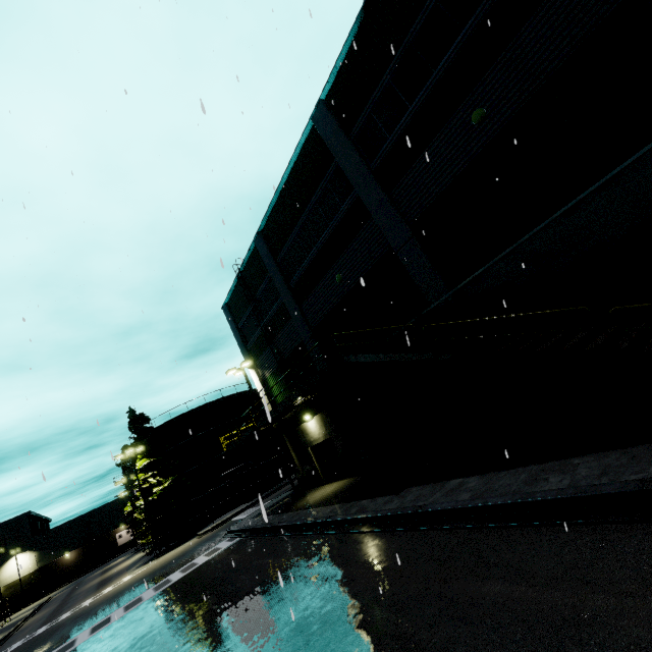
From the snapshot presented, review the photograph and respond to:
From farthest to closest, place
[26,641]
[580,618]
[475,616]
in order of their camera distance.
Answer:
[26,641] → [475,616] → [580,618]

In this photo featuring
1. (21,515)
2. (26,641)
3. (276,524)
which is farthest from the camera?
(21,515)

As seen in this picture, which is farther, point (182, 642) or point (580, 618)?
point (182, 642)

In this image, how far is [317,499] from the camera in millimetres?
16938

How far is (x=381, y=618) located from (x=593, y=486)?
428cm

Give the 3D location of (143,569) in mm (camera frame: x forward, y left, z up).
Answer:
(27688, 15531, -20722)

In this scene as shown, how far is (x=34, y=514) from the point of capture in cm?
6775

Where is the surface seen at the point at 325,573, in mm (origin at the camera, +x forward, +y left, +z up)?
(8508, 13, -6447)

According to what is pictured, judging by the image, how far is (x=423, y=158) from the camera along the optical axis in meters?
11.1

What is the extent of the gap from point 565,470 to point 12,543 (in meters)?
94.3

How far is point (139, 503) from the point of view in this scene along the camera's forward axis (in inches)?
1844

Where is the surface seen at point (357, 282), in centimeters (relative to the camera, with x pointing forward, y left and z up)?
(1463, -139, 194)

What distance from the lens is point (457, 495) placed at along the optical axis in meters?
8.21

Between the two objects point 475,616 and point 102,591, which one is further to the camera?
point 102,591

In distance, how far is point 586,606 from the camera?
12.7ft

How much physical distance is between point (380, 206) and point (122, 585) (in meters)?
32.9

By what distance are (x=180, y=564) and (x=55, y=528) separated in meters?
68.8

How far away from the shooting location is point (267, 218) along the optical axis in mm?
18984

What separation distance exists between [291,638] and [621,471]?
6870mm

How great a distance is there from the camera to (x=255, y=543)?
52.1 ft

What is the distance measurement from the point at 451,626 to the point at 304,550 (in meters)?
7.74

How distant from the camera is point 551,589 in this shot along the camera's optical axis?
4.37 m

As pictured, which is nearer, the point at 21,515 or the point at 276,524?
the point at 276,524
